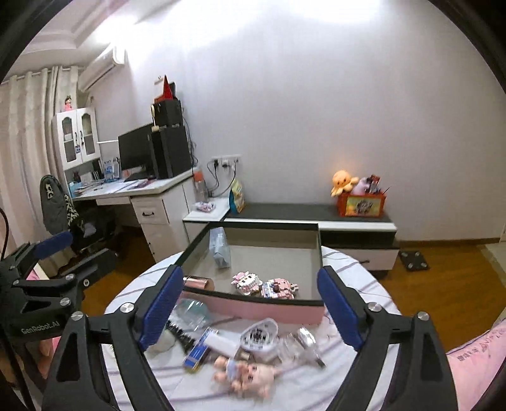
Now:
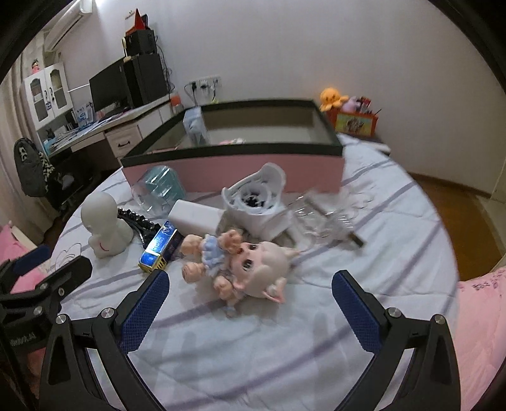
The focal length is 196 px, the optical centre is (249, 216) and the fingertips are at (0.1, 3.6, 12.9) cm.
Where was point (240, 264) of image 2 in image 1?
[246, 377]
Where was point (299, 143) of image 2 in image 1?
[292, 300]
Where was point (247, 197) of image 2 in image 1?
[254, 332]
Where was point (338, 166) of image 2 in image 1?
[320, 310]
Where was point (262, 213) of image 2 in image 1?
[262, 348]
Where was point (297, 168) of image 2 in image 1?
[291, 312]
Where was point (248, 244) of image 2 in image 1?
[252, 366]
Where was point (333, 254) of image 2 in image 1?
[304, 369]
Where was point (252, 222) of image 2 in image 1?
[255, 352]
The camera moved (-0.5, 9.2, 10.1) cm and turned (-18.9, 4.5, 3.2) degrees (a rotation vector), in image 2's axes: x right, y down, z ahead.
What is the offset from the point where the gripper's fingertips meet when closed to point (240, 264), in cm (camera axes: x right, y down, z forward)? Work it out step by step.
Same point in image 1: (246, 377)
Lens distortion: too large to triangulate
Depth by eye ~ 11.9 cm
Right of the camera = (x - centre x) * depth / focal length = (240 - 249) * 11.9 / 196 = -0.5 cm
Down from the camera = (y - centre y) * depth / focal length = (264 - 216) * 11.9 / 196 = 2.9 cm
Offset = (right, down, depth) - fingertips = (-0.5, 2.9, 11.9) - (0.1, 3.6, 12.9) = (-0.6, -0.7, -1.0) cm
Between the fingers? yes
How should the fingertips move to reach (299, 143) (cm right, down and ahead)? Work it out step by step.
Same point in image 1: (292, 300)
Lens distortion: too large to triangulate
Depth by eye ~ 16.8 cm
Right of the camera ~ 4.7 cm
Down from the camera ~ -6.8 cm
Offset = (right, down, depth) - fingertips = (4.7, -6.8, 16.8) - (0.1, 3.6, 12.9) = (4.6, -10.4, 3.9) cm
Between the fingers? no
